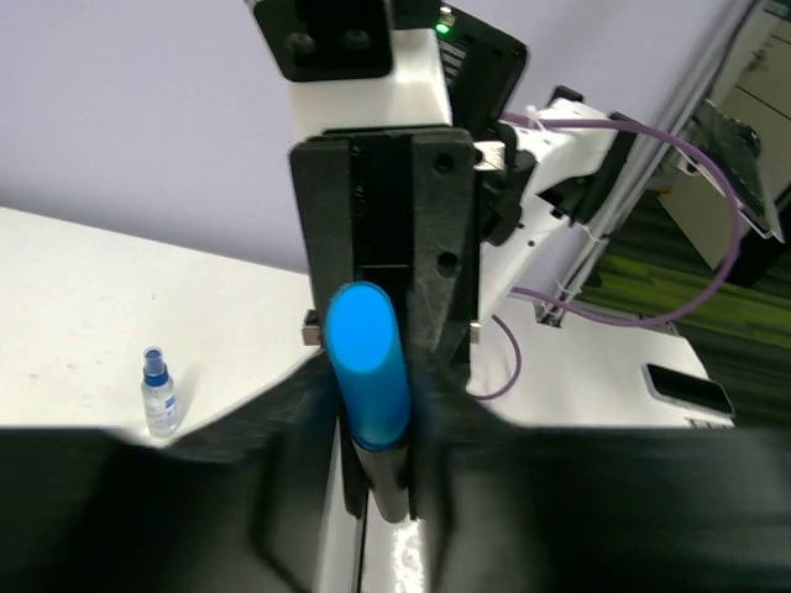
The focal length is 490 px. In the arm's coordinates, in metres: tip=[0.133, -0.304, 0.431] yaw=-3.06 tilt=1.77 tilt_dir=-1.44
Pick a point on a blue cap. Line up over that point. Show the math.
Blue cap: pixel (361, 336)
Where the gripper would land: below the picture
Error right in the picture ≈ -0.010 m
Error up in the picture ≈ -0.030 m, ignoring height (the point only appears above the landing spot because of the viewpoint)
Picture right, in the arm's axes = (cos(yaw), sin(yaw)) = (cos(-3.06), sin(-3.06)) = (-0.997, -0.082)
Picture up, in the arm's axes = (-sin(yaw), cos(yaw)) = (0.082, -0.997)
Move = error right · picture right + error up · picture up = -0.010 · (-0.997, -0.082) + (-0.030) · (0.082, -0.997) = (0.008, 0.031) m
Goal = tip + move = (0.133, -0.304) + (0.008, 0.031) = (0.141, -0.273) m
Length of the move = √(0.008² + 0.031²) = 0.032 m
Lined up already (within 0.02 m)? 0.032 ≥ 0.02, so no
